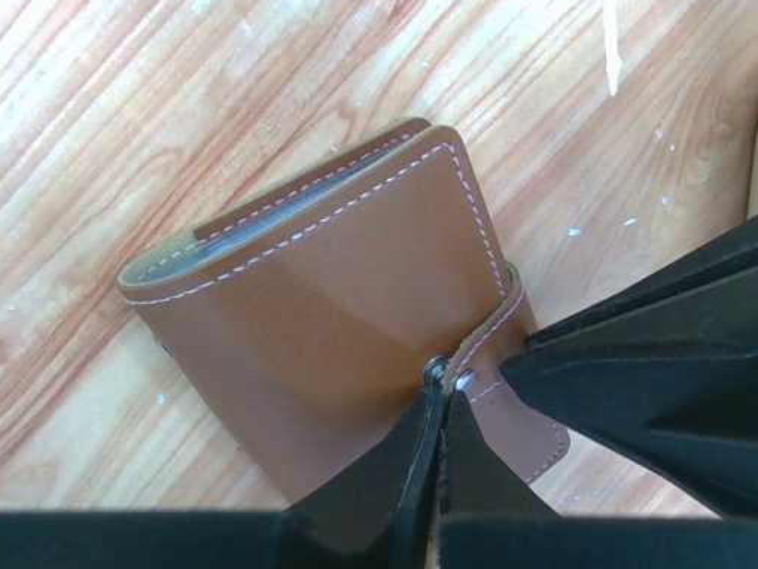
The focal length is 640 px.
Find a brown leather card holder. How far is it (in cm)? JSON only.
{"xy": [347, 280], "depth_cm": 13.0}
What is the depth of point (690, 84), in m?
0.185
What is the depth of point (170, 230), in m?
0.132
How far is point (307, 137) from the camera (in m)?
0.138
